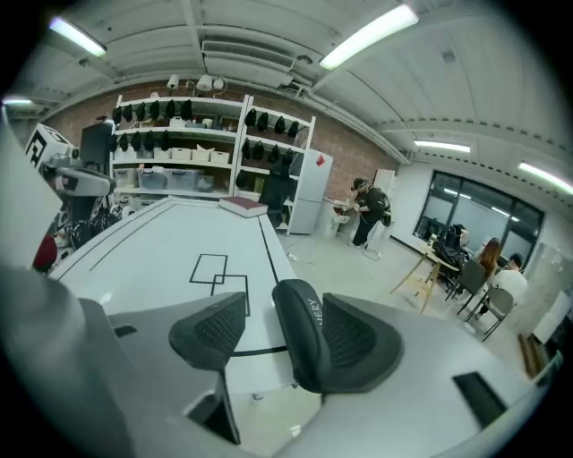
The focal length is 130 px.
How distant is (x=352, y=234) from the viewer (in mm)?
3081

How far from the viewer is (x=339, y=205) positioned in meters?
2.626

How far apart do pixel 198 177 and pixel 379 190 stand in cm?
288.6

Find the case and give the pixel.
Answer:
[300,350]

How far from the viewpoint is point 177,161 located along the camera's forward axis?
138.8cm

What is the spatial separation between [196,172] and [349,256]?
2709 millimetres

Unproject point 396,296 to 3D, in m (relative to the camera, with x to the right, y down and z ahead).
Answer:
(1.411, 0.902, 1.336)

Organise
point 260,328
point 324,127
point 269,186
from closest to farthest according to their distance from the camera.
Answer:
point 260,328, point 269,186, point 324,127

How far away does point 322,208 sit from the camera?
2.755 meters

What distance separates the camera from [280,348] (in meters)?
0.146

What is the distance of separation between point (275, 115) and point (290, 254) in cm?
197.4

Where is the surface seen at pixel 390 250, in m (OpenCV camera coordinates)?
(2.552, 0.594, 2.797)

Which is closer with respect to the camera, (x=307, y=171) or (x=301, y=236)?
(x=307, y=171)

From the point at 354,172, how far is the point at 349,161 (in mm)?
308

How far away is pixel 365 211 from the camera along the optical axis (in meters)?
2.233

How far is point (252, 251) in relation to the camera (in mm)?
353

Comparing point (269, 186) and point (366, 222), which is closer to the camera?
point (269, 186)

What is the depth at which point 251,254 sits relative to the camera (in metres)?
0.340
